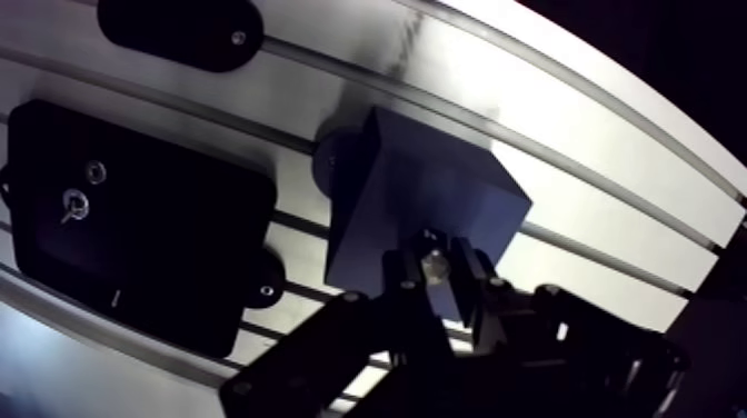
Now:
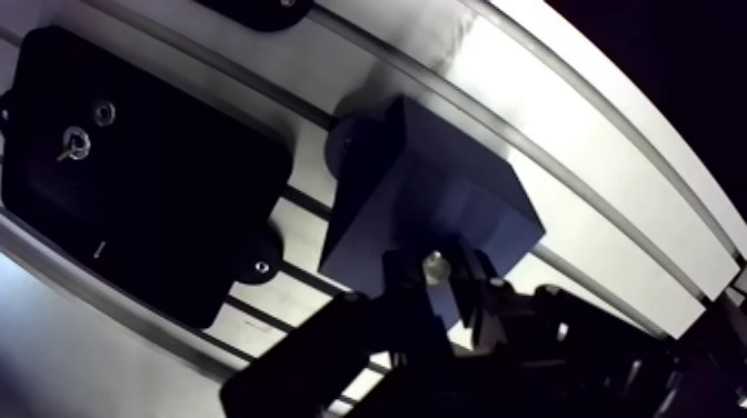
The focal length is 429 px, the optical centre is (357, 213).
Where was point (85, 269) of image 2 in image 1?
[105, 318]
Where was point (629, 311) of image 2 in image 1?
[638, 273]
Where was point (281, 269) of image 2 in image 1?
[286, 289]
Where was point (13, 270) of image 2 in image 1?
[40, 329]
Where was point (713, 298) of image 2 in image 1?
[724, 245]
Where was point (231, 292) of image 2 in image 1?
[244, 318]
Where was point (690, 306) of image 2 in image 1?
[702, 257]
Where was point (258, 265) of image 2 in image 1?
[263, 289]
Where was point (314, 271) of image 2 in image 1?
[319, 286]
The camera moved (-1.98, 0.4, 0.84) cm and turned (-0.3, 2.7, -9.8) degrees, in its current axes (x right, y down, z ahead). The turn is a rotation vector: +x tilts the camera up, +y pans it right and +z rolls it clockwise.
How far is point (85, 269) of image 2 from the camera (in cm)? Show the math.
Match in image 1: (105, 318)
Lens distortion: too large to triangulate
Depth ≈ 29.4 cm
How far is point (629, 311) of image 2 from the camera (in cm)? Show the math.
Match in image 1: (638, 273)
Lens distortion: too large to triangulate
Depth ≈ 29.3 cm
